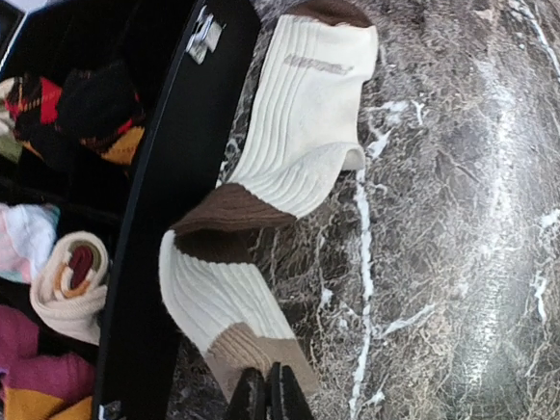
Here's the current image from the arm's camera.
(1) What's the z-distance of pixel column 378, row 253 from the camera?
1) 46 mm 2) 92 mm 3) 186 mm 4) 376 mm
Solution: 3) 186 mm
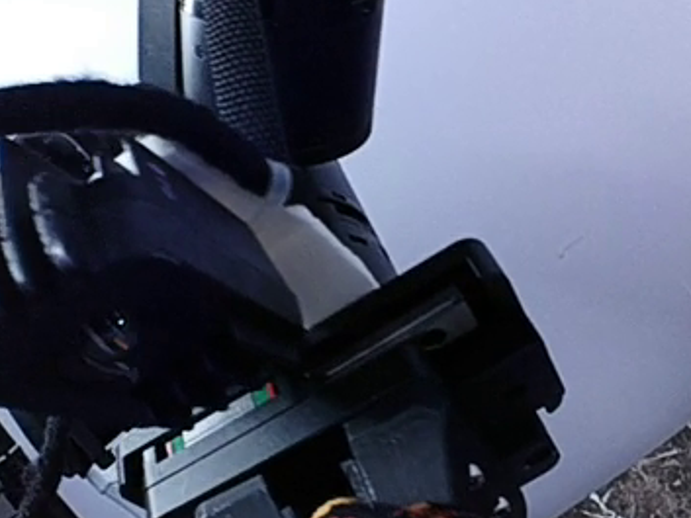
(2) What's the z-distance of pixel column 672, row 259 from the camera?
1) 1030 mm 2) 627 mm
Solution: 2) 627 mm
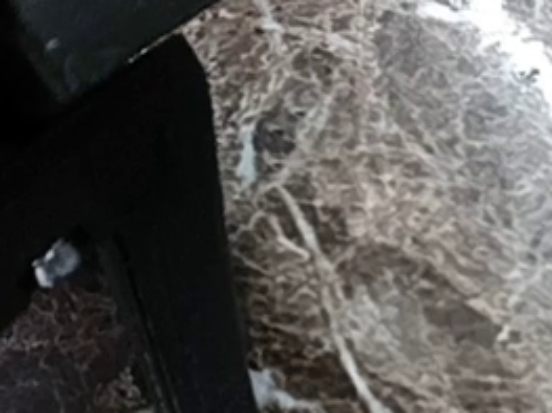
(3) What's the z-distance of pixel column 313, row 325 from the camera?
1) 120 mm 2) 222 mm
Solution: 1) 120 mm
